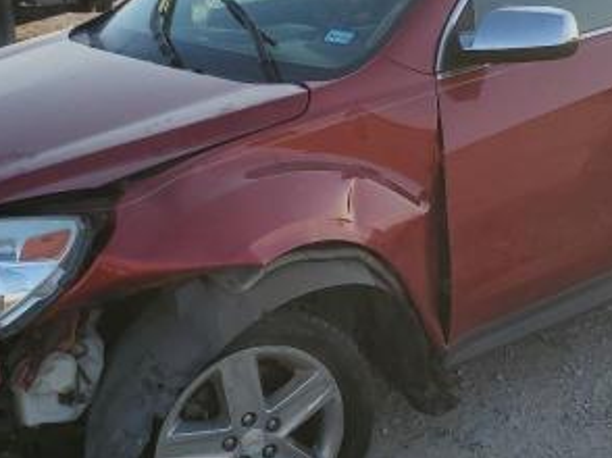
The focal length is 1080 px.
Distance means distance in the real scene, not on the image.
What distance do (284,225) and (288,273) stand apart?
133mm

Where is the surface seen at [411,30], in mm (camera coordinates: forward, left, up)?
(3080, -302, 571)

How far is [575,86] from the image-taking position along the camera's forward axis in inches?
131

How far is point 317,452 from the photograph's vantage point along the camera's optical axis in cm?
308

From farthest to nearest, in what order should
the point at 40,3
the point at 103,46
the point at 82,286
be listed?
the point at 40,3, the point at 103,46, the point at 82,286

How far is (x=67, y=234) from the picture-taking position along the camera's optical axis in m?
2.59

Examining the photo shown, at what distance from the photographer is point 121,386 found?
8.71 feet

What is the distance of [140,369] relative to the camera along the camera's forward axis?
2.66 m

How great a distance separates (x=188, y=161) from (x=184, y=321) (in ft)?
1.30

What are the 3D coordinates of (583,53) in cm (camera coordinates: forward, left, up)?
(338, -88, 56)

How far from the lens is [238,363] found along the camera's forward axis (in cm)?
282

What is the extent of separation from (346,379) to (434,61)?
3.08 feet

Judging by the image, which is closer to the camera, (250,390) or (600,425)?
(250,390)

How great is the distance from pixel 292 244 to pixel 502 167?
78 cm

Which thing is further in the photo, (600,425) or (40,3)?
(40,3)

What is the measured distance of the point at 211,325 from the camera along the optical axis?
8.81 feet

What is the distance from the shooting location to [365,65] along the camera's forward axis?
3026 mm

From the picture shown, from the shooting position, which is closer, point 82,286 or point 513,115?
point 82,286

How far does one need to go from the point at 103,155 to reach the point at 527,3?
1453 mm

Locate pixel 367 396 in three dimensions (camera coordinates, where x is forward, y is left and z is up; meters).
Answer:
(3.08, -0.18, -0.48)

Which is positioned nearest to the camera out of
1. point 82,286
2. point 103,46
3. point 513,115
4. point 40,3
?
point 82,286

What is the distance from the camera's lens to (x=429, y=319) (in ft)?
10.4

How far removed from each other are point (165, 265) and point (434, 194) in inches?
33.9
